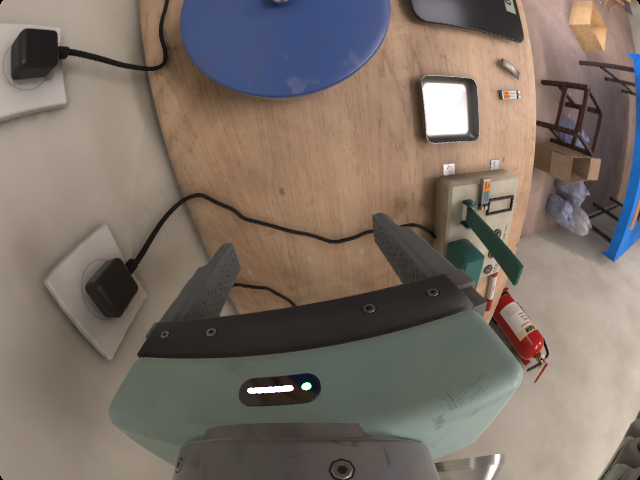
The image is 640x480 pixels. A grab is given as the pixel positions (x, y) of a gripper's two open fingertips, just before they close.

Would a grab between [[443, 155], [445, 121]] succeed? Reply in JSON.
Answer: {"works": true}

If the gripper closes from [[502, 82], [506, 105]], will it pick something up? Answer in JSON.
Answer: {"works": true}

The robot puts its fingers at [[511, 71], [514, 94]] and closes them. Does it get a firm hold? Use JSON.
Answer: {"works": false, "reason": "finger_hits_object"}

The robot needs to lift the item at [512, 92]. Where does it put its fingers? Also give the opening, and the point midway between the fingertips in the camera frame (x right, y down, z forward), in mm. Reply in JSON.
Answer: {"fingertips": [[507, 82], [510, 105]], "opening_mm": 39, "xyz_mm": [307, -237, 250]}

